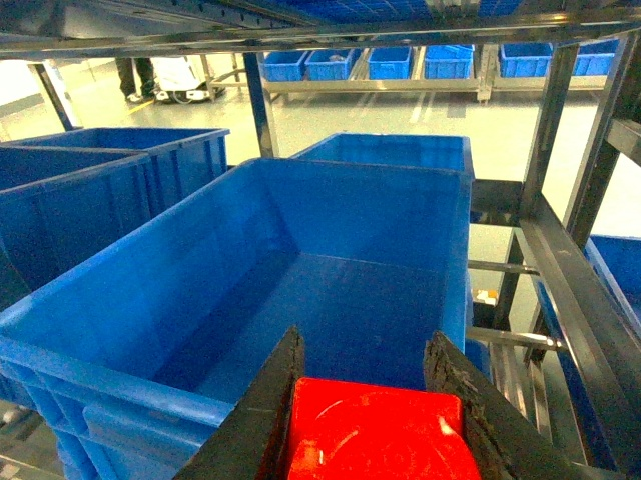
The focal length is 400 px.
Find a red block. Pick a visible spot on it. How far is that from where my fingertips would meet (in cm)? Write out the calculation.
Where the fingertips would meet: pixel (362, 341), depth: about 10.1 cm
Red block: pixel (376, 435), depth: about 6.5 cm
Ahead = object depth - fingertip depth = 6.5 - 10.1 = -3.6 cm
Right of the fingertips: about -0.1 cm
Down from the fingertips: about 0.7 cm
Total distance = sqrt(ahead^2 + right^2 + down^2) = sqrt((-3.6)^2 + (-0.1)^2 + 0.7^2) = 3.7 cm
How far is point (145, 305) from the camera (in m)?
0.409
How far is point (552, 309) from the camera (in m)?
0.665
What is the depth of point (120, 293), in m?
0.376
